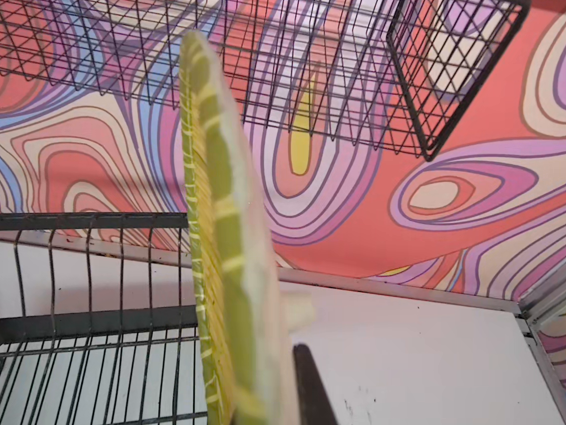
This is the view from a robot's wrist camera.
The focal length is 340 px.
Input: If the gripper were moved to the right, would it end up farther from the dish rack at pixel <358, 8>? (Y/N)
Output: N
Input: Which way must the pale green flowered plate at pixel <244, 291> move to reach the dish rack at pixel <358, 8>, left or right?
Output: right
Input: To increase the distance from the dish rack at pixel <358, 8>, which vertical direction in the image should the gripper take?
Output: down
Input: The dish rack at pixel <358, 8> stays put; to reach it, must the pale green flowered plate at pixel <244, 291> move farther from the camera or closer to it?
Output: farther
